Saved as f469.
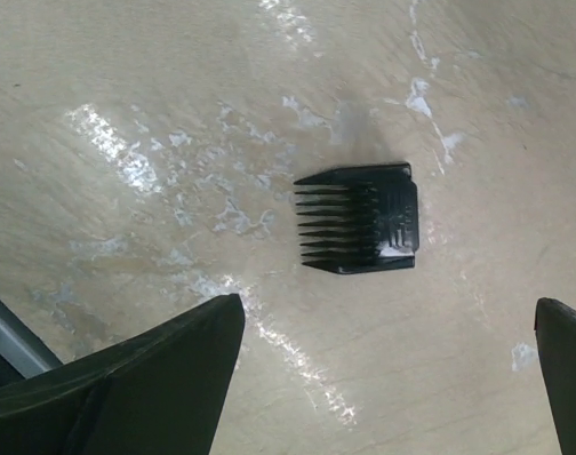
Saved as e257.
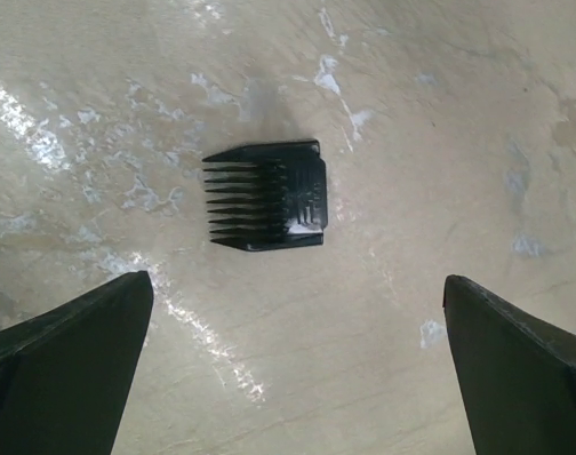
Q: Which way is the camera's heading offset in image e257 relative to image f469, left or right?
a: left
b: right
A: b
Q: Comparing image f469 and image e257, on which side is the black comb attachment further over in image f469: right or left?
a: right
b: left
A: a
